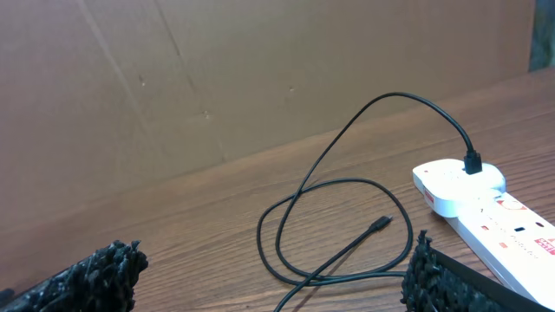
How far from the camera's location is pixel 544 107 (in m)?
0.44

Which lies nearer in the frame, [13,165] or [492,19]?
[492,19]

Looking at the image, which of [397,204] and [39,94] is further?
[39,94]

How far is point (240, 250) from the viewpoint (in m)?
0.38

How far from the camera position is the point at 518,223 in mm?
255

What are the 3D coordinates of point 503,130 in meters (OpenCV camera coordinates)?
(0.347, -0.037, 0.424)

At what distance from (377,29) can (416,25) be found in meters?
0.07

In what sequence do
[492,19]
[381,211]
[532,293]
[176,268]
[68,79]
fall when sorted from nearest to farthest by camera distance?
[532,293] → [381,211] → [176,268] → [492,19] → [68,79]

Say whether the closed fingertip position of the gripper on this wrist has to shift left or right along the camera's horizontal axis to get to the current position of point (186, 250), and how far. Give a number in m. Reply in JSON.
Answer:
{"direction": "left", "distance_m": 0.131}

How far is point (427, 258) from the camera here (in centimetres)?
8.5

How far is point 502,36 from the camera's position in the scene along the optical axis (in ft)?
1.78

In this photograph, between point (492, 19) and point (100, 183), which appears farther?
point (100, 183)

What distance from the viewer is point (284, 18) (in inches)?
21.01

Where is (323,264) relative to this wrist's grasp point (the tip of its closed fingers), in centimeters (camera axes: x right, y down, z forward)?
(5.4, 8.9, 22.0)

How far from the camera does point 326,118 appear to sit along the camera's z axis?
61.5 cm

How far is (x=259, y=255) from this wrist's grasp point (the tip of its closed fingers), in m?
0.28

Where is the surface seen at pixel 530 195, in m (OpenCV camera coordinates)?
(0.281, 0.045, 0.307)

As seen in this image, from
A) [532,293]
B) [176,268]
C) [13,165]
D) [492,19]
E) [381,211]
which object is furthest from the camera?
[13,165]

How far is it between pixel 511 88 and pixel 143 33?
71.7 centimetres

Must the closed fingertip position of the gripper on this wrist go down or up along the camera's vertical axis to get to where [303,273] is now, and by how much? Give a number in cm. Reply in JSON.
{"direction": "down", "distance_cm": 9.6}

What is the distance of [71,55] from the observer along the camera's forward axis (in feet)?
1.86

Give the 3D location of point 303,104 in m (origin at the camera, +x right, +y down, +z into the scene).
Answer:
(0.060, -0.107, 0.603)

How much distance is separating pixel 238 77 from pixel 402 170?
36.2cm

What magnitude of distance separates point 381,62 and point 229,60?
0.31m

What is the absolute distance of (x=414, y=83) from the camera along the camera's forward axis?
58.2 cm

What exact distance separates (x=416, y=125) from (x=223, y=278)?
1.400ft

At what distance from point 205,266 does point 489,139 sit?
445mm
